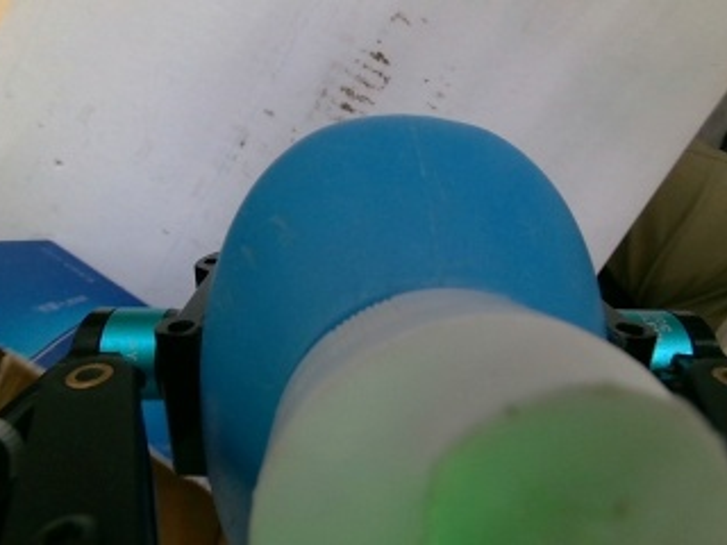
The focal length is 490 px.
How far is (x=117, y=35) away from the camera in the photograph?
1.220 ft

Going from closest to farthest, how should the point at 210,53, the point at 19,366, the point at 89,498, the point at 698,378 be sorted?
the point at 89,498 < the point at 698,378 < the point at 19,366 < the point at 210,53

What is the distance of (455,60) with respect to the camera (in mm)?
382

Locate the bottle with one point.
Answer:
[391,262]

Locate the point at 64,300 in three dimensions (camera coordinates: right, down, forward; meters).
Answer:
(-0.196, 0.019, 0.311)

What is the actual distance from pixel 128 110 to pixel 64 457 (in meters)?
0.377

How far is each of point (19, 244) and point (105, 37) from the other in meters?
0.173

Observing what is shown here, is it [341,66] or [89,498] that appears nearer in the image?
[89,498]

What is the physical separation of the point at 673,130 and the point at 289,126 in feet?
0.981

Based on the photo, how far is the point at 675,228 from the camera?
0.522m

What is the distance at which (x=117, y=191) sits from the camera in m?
0.384

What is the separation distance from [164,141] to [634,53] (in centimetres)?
37.2

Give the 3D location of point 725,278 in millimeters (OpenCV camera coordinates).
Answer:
(373, 6, 525)

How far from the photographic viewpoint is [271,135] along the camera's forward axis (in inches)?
15.11

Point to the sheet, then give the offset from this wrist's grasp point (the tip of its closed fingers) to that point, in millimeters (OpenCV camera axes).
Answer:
(198, 126), offset (-135, -122, 268)

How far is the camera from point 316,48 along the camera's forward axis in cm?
37.8

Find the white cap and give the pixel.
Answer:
[491,443]

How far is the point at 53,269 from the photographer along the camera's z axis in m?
0.345

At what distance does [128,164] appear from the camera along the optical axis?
38.2 cm

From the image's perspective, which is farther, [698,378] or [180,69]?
[180,69]
